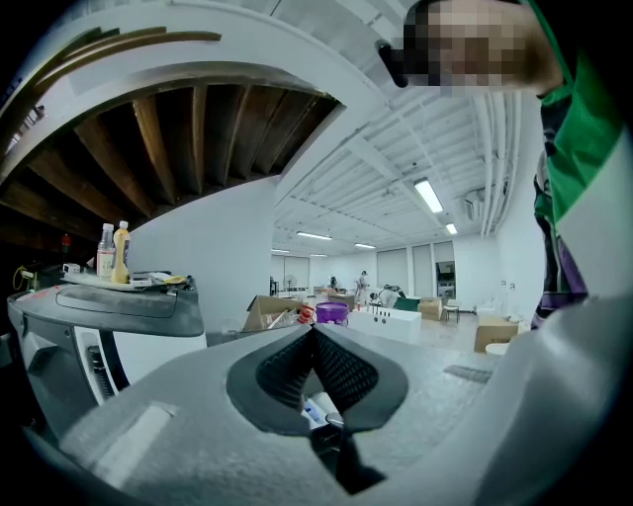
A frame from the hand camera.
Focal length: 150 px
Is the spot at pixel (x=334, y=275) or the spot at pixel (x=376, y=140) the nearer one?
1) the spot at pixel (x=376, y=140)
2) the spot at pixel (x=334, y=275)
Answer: 1)
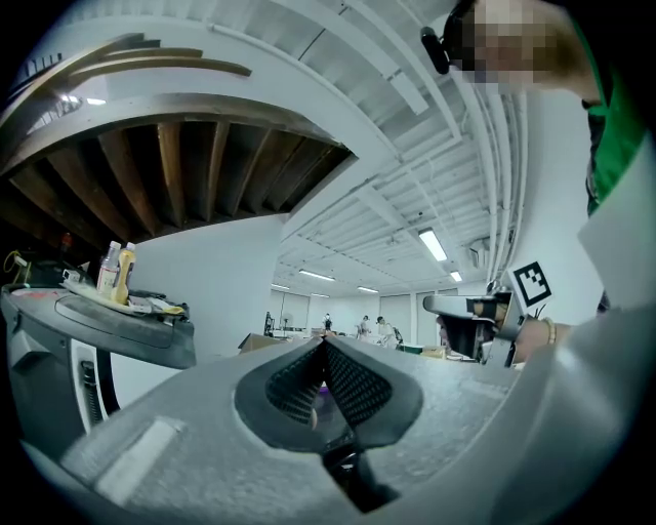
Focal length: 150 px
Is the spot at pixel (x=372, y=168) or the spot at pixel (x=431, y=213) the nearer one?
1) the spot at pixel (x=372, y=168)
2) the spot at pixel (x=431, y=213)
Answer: 1)
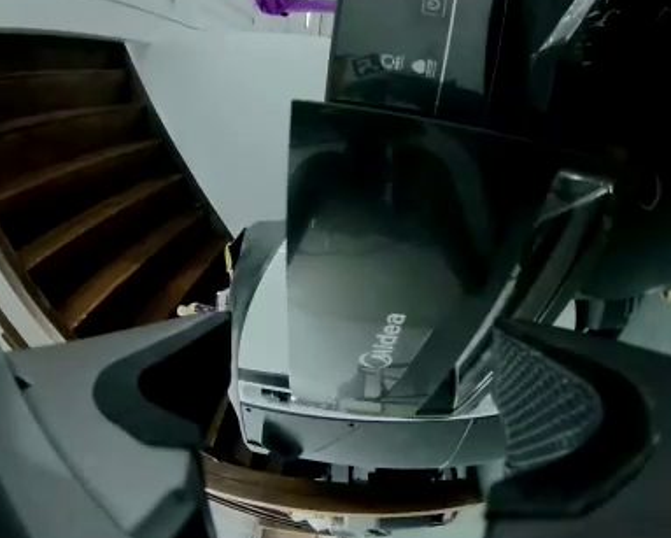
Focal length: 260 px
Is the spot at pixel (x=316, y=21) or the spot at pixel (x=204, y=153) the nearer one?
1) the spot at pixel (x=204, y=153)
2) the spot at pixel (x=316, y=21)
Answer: 1)
